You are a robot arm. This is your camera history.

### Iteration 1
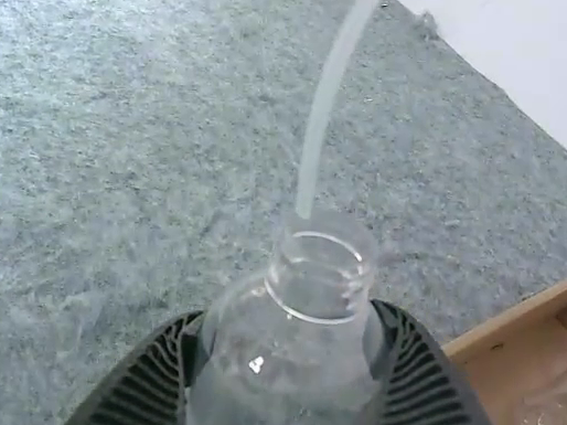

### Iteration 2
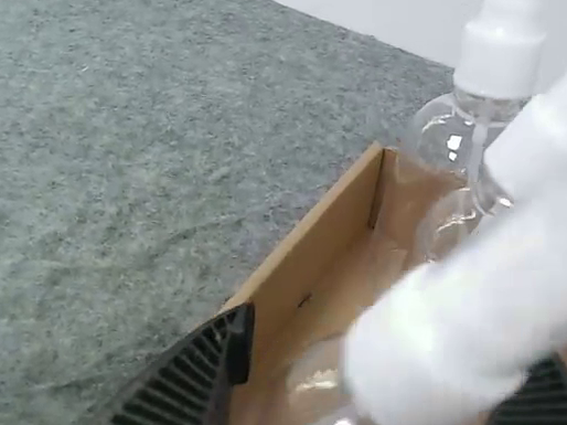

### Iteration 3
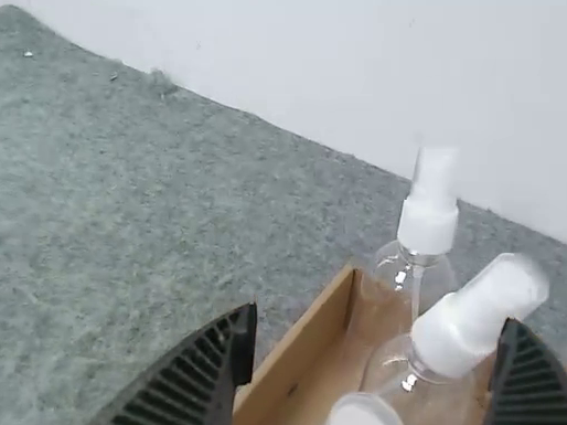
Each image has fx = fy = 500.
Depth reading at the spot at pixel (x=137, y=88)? 20 inches.
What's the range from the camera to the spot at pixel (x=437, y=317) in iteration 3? 6 inches.
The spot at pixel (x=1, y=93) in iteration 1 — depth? 12 inches.
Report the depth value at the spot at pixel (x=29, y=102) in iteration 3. 19 inches.
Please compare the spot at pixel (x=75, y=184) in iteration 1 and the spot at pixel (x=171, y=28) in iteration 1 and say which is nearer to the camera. The spot at pixel (x=75, y=184) in iteration 1.
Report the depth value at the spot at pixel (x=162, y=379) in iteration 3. 4 inches.
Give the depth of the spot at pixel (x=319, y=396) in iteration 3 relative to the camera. 11 inches.
